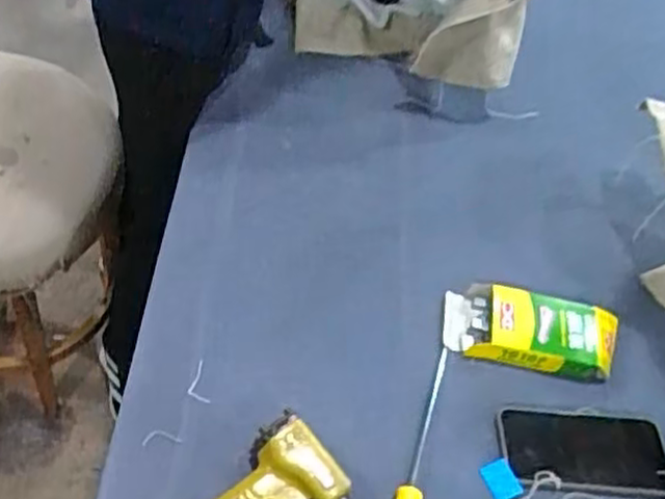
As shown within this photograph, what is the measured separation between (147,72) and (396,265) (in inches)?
21.64

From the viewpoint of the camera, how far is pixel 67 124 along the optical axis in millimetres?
1230

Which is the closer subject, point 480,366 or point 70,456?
point 480,366

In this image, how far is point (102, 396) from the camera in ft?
5.054

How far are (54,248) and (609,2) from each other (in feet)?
2.879

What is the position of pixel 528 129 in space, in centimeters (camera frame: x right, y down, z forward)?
(25.1, -15.6, 105.8)

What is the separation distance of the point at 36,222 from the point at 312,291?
1.620 ft

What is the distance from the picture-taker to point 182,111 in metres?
1.286

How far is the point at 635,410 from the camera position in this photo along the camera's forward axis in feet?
2.738

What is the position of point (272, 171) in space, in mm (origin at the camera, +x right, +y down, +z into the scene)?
(-76, -99, 961)

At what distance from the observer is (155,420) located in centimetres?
73.6

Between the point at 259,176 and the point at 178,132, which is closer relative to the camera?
the point at 259,176

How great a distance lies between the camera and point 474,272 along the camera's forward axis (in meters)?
0.956

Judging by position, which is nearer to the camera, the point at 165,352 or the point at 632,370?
the point at 165,352

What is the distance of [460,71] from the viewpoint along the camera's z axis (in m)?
0.999

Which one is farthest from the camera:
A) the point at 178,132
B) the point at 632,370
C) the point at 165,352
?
the point at 178,132

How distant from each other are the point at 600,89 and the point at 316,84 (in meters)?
0.432

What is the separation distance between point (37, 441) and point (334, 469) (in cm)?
102.4

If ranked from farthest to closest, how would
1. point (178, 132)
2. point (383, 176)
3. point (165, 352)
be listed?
point (178, 132) → point (383, 176) → point (165, 352)

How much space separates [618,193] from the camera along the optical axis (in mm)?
984

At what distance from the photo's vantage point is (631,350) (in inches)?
34.98

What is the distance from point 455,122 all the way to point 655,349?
0.370 meters

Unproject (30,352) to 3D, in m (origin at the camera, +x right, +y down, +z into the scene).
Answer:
(-0.571, 0.196, 1.372)
